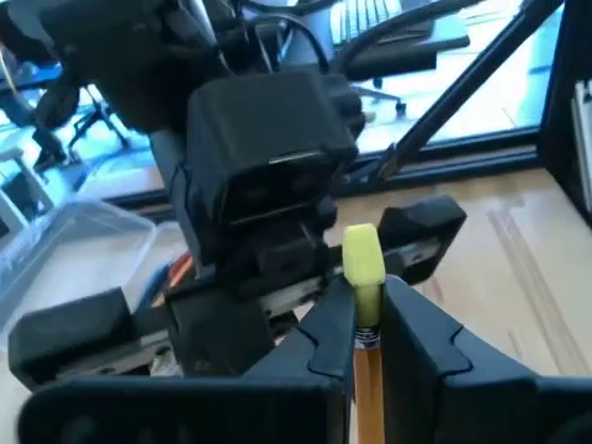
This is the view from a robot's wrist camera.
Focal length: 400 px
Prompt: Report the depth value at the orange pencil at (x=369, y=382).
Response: 9.9 centimeters, roughly.

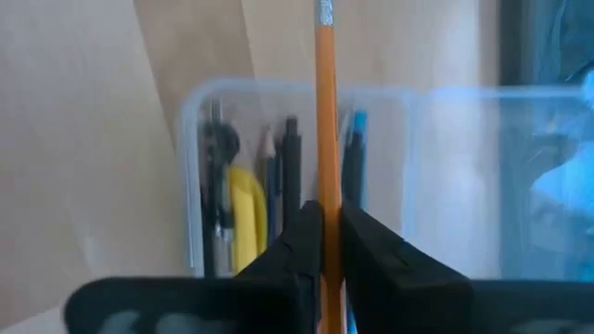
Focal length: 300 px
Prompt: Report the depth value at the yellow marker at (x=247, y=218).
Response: 14.4 centimeters, roughly.

